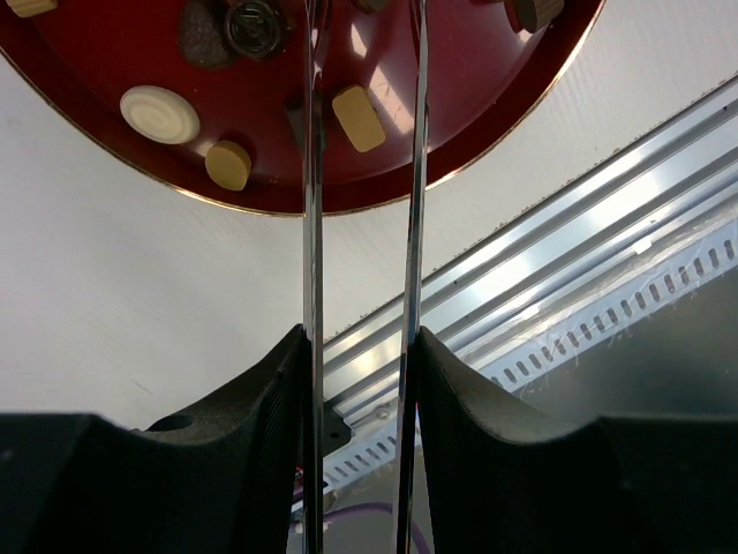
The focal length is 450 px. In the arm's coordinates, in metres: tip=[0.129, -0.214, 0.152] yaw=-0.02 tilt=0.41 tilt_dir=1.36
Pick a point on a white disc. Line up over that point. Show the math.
White disc: pixel (155, 110)
Where the gripper would land: (344, 216)
Gap right in the picture: about -0.094 m
Gap up in the picture: about 0.056 m
Picture right, in the arm's axes = (cos(yaw), sin(yaw)) = (cos(-0.02), sin(-0.02)) = (1.000, -0.020)
Picture up, in the arm's axes = (-sin(yaw), cos(yaw)) = (0.020, 1.000)
Move = gap right * picture right + gap up * picture up = -0.094 * (1.000, -0.020) + 0.056 * (0.020, 1.000) = (-0.093, 0.058) m
Target = tip + move = (0.129, -0.214) + (-0.093, 0.058) = (0.036, -0.156) m
Length of the move = sqrt((-0.093)^2 + 0.058^2) = 0.110 m
Lined up before moving (within 0.02 m)? 0.110 >= 0.02, so no
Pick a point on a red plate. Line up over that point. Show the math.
Red plate: pixel (83, 52)
Where the gripper would land: (344, 216)
Gap right in the picture: about -0.127 m
Gap up in the picture: about 0.082 m
Picture right, in the arm's axes = (cos(yaw), sin(yaw)) = (cos(-0.02), sin(-0.02)) = (1.000, -0.020)
Picture up, in the arm's axes = (-sin(yaw), cos(yaw)) = (0.020, 1.000)
Move = gap right * picture right + gap up * picture up = -0.127 * (1.000, -0.020) + 0.082 * (0.020, 1.000) = (-0.125, 0.085) m
Target = tip + move = (0.129, -0.214) + (-0.125, 0.085) = (0.004, -0.129) m
Length of the move = sqrt((-0.125)^2 + 0.085^2) = 0.151 m
Lined up before moving (within 0.02 m)? 0.151 >= 0.02, so no
